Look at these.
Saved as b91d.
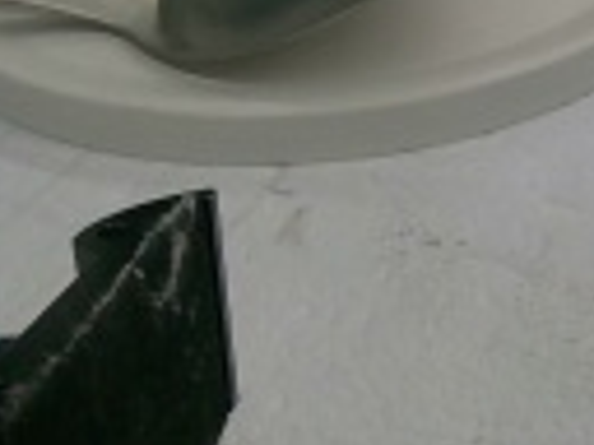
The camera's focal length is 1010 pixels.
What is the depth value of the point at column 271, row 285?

0.175 m

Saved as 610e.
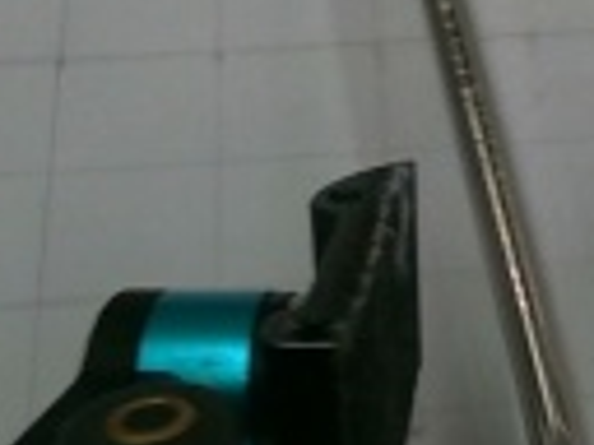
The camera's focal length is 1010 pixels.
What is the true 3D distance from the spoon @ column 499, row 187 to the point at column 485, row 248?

0.010 m

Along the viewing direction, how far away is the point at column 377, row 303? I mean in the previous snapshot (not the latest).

0.168 m

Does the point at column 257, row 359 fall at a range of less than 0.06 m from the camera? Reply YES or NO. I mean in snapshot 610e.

NO

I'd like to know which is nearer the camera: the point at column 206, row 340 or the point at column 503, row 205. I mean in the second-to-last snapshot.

the point at column 206, row 340

